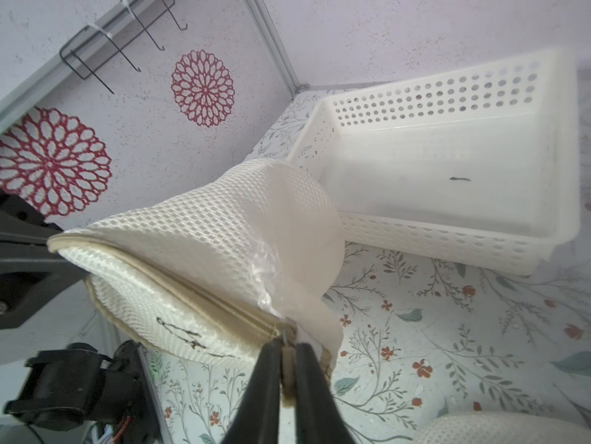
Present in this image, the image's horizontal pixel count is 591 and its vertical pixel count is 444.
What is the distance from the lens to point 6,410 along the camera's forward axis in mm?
285

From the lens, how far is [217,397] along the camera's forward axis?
352 millimetres

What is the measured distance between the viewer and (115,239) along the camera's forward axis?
0.111 m

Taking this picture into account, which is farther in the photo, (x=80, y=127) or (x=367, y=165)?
(x=80, y=127)

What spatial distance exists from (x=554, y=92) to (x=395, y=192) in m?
0.204

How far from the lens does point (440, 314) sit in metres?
0.283

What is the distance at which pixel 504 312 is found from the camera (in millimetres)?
260

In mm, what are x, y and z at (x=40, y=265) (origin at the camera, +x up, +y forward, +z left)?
(-23, 135, 145)

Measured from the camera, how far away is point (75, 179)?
1.724ft

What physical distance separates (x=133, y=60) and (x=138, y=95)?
0.065 meters

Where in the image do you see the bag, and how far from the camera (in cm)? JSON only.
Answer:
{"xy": [211, 237], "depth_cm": 12.0}

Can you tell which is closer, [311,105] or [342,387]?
[342,387]

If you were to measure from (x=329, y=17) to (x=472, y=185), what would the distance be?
484 millimetres

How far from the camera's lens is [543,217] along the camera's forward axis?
0.932 feet

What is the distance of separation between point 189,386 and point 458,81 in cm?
58.7

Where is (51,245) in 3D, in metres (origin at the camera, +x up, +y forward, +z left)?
(-0.010, 0.110, 0.112)

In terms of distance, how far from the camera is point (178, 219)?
4.74 inches

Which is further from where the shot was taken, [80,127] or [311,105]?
[311,105]
